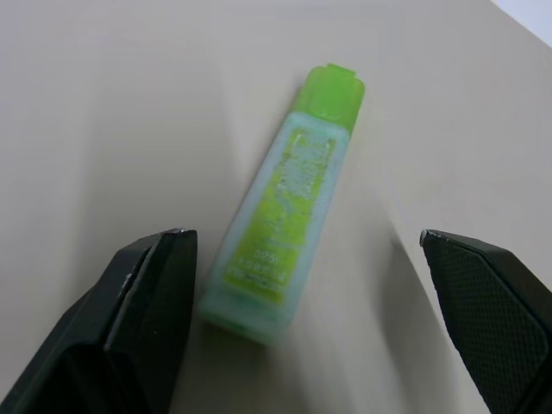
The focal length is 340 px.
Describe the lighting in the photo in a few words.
soft, with diffuse shadows
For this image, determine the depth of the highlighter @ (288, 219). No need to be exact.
10 cm
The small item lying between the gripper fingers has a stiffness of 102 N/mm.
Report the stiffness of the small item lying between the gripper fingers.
102 N/mm
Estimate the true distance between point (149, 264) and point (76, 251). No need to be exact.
4 cm
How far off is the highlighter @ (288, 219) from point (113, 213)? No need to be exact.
5 cm
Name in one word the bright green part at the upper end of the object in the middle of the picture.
cap
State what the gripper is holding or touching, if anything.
nothing
